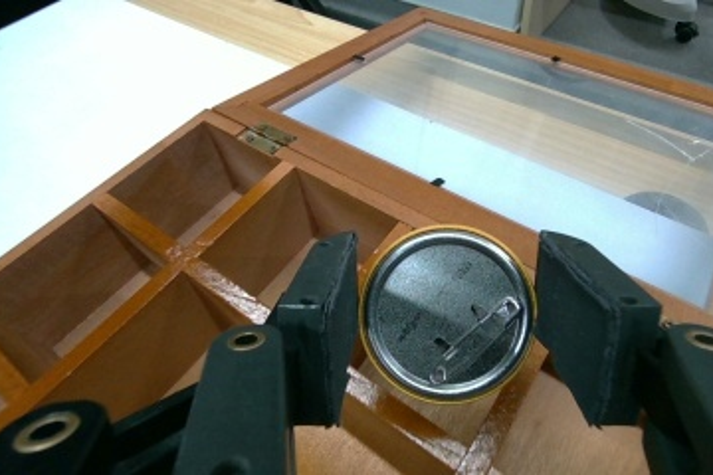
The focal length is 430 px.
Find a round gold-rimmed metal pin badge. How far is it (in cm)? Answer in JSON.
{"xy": [448, 297], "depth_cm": 9.5}
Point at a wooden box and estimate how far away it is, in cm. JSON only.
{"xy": [163, 262], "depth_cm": 17.3}
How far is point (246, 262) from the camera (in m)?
0.19
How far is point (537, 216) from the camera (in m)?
0.23
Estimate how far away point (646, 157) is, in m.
0.24
